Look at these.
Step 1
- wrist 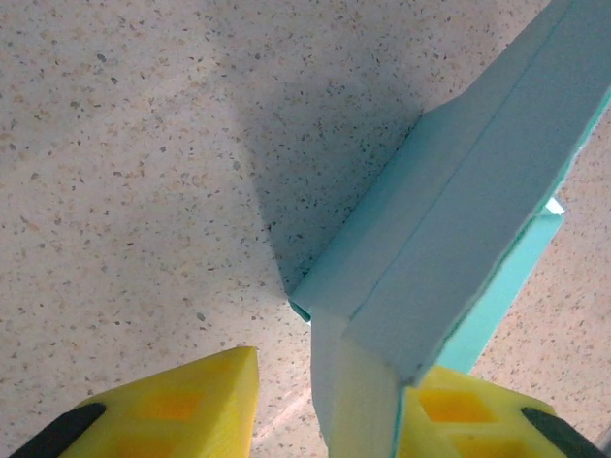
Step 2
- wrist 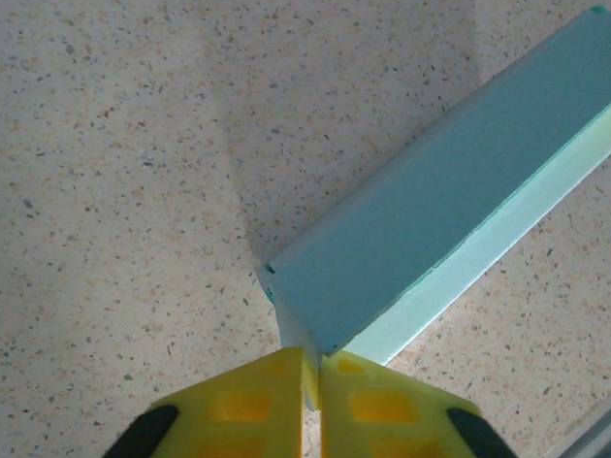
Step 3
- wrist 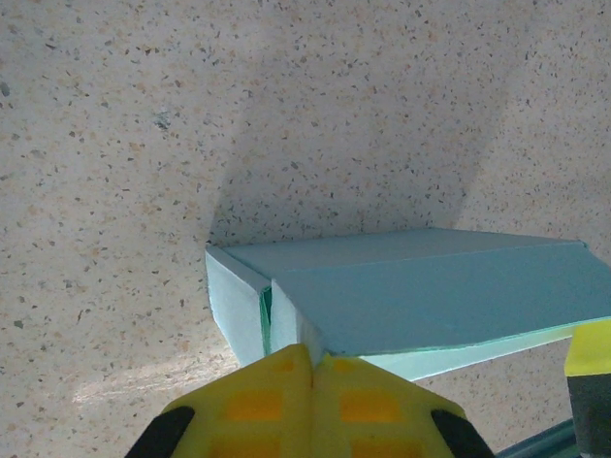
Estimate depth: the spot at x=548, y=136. 289 mm.
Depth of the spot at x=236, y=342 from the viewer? 167 mm.
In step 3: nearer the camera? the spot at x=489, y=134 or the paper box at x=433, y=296 The nearer one is the paper box at x=433, y=296.
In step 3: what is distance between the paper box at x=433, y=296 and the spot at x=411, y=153 roughly 148 mm
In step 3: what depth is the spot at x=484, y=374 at Maybe 300 mm.
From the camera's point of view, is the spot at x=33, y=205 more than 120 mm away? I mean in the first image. yes
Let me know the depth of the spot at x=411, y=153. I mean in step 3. I'd estimate 244 mm.
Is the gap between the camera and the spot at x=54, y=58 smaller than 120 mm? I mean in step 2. no
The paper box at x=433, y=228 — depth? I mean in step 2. The depth is 109 mm.
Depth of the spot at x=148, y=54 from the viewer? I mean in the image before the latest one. Estimated at 207 mm.
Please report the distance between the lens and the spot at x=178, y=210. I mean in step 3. Roughly 195 mm.
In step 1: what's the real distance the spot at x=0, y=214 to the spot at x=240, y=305 About 123 mm, straight-line.
